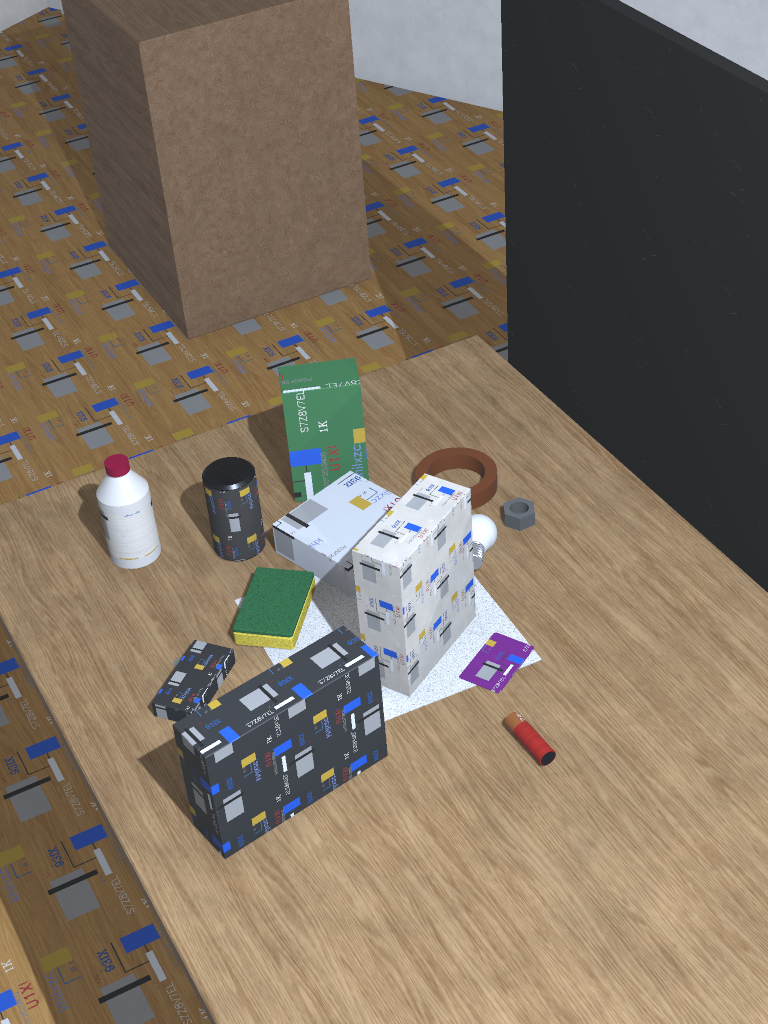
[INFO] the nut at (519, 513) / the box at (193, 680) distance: 0.49 m
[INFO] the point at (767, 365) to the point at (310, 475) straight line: 0.60 m
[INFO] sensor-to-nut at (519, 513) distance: 2.07 m
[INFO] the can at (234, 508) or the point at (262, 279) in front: the can at (234, 508)
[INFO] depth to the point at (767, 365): 1.87 m
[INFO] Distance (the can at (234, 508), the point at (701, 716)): 0.61 m
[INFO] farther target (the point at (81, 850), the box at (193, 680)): the point at (81, 850)
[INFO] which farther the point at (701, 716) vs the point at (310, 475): the point at (310, 475)
